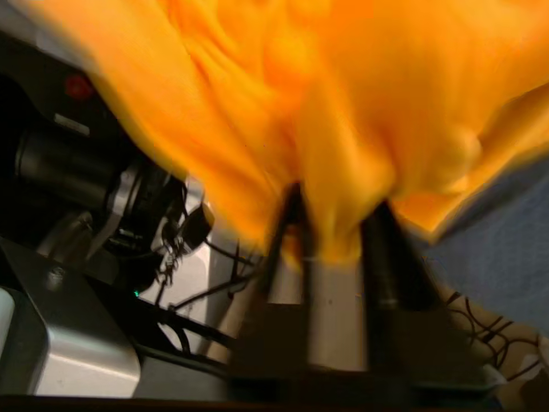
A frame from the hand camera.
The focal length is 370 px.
- Would you say point (500,222) is behind point (450,256), depth-wise, from the camera's view? Write 1 for yes and 0 for no.
- 0
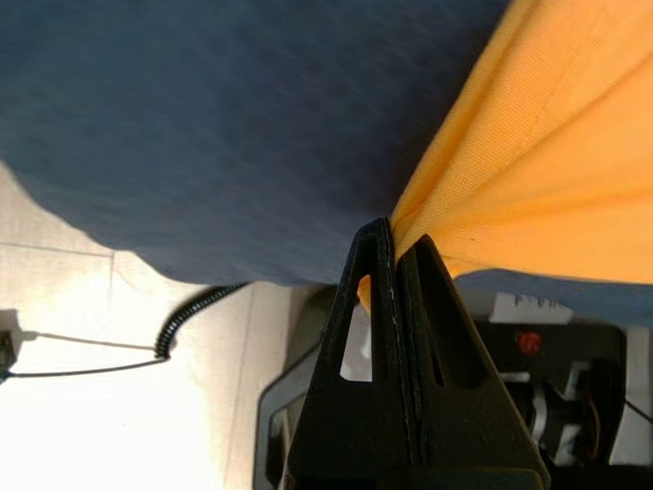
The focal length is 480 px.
- Would you say point (113,224) is behind point (249,129), depth-wise, from the camera's view? Write 1 for yes and 0 for no.
- 1
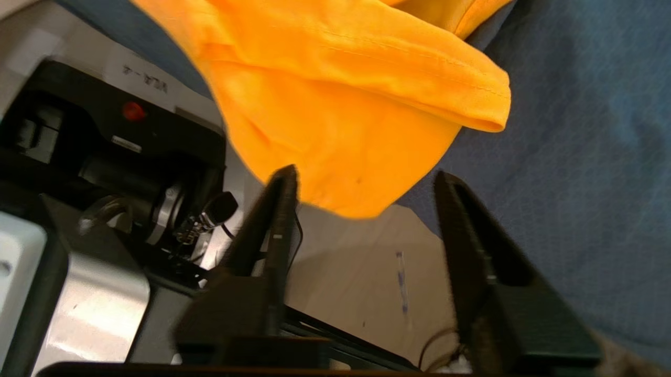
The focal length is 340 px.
- Would you say point (437,297) is behind the bed at pixel (576,157), depth-wise, from the camera's view? Write 1 for yes and 0 for no.
- 1
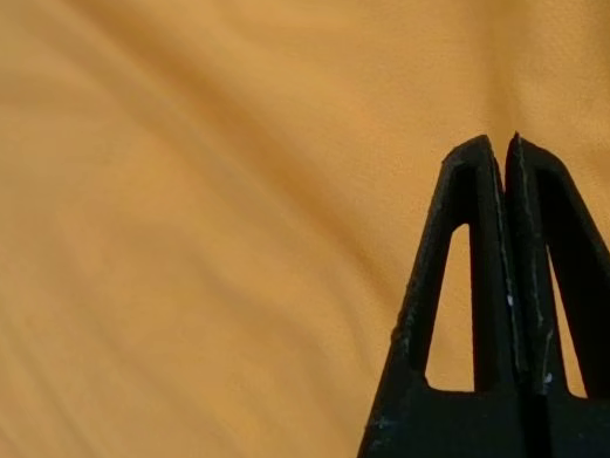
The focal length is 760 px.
- Would you say point (518,250) is behind point (170,252), depth-wise, from the camera's view? Write 1 for yes and 0 for no.
- 0
